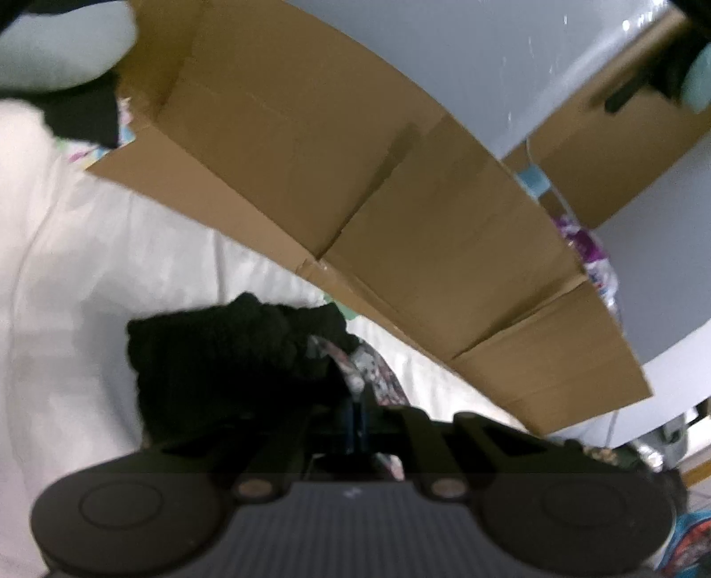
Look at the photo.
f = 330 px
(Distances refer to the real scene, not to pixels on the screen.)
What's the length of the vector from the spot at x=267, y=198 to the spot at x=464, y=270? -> 23.1cm
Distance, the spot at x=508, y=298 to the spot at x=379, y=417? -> 26.3cm
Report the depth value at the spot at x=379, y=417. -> 10.4cm
